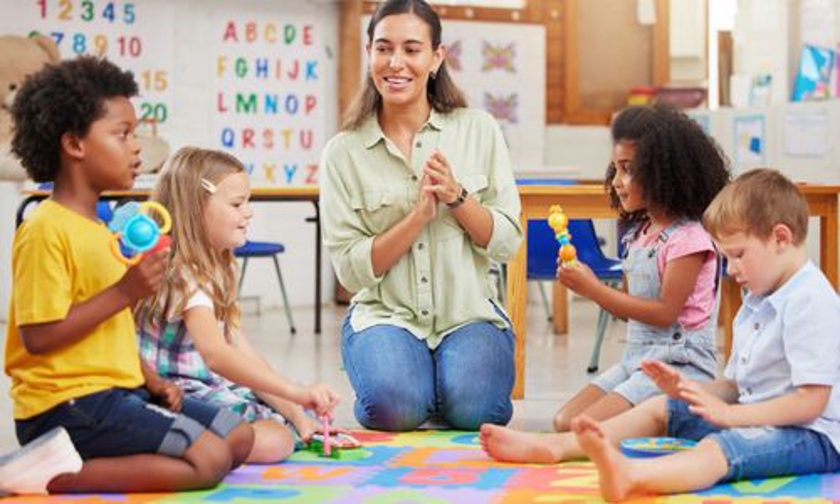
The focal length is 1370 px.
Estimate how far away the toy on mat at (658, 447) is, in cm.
275.4
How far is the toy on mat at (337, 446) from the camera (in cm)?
281.2
